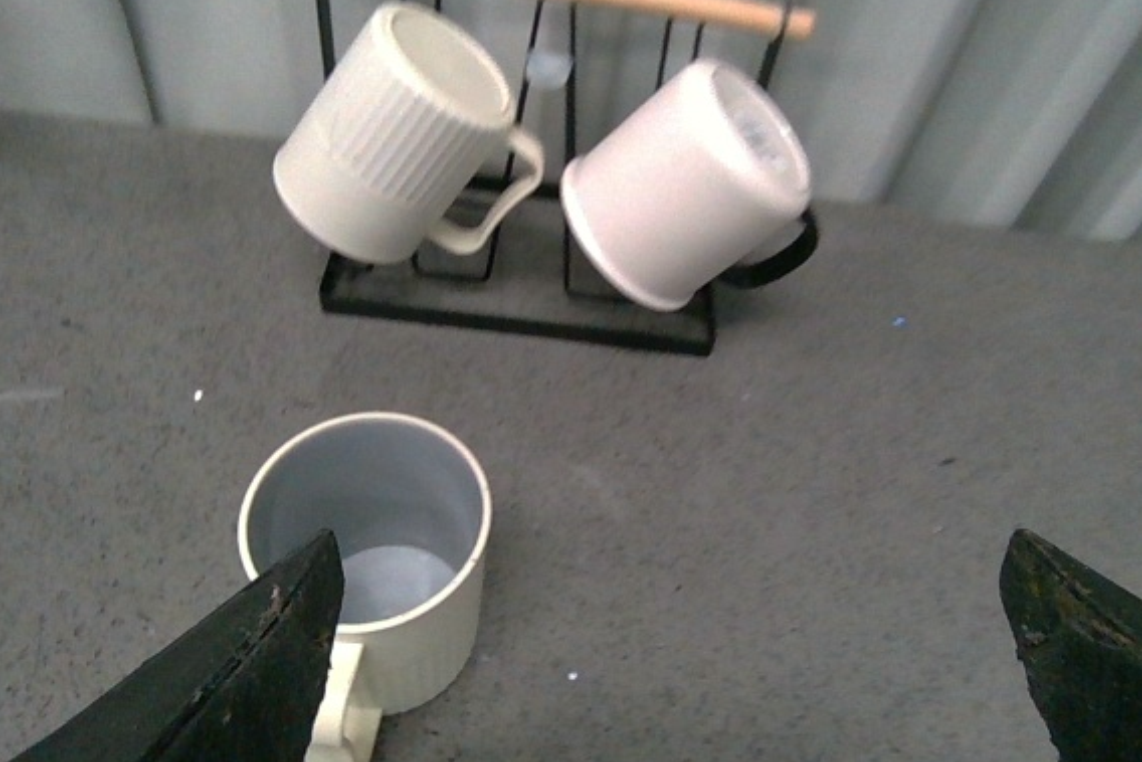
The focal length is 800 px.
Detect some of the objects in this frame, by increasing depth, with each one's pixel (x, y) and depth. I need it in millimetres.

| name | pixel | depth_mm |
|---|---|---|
| white mug | [708, 177] | 347 |
| white mug | [370, 169] | 354 |

